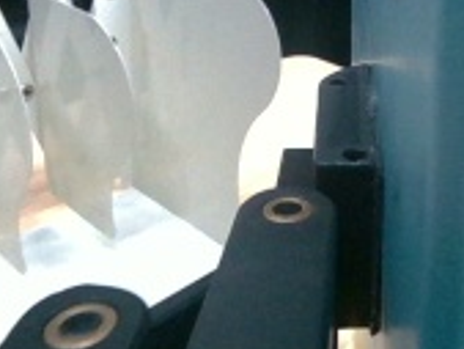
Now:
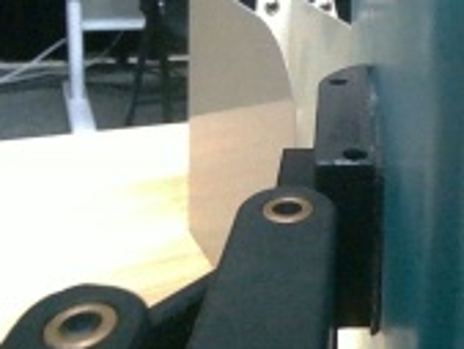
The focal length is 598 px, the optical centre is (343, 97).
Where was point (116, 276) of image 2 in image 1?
out of view
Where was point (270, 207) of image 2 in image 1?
on the gripper
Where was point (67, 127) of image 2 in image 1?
out of view
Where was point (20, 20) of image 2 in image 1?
out of view
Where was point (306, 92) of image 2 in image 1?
out of view
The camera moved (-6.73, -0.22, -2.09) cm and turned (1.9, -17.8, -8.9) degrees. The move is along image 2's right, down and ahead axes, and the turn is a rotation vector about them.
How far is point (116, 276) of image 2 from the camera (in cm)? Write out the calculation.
Same point in image 1: out of view, so can't triangulate
Depth ≈ 34.3 cm
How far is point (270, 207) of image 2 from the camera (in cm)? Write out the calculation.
Same point in image 1: it moves with the camera, so can't triangulate
Depth ≈ 8.2 cm
